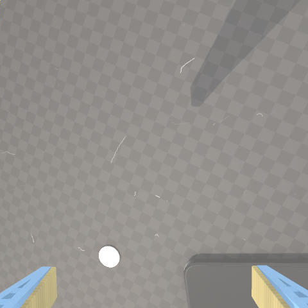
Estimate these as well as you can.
**Work out how far the coin at <109, 256> is from the camera's viewpoint. Answer in centimetres. Digits only.**
23.5

**Relative to my fingertips, how far to the side is the coin at <109, 256>, in centimetres?**
3.7 to the left

